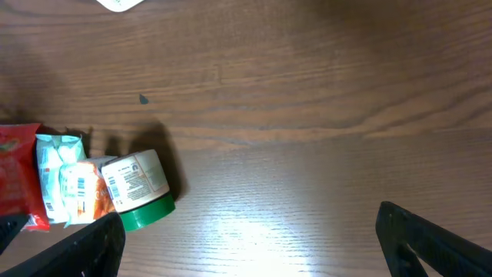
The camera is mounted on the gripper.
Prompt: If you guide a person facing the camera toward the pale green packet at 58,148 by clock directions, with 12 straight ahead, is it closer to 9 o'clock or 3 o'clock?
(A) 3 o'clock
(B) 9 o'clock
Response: (A)

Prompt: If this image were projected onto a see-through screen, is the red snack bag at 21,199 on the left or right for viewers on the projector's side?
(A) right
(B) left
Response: (B)

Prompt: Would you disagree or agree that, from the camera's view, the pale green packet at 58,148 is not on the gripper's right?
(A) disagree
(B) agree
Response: (B)

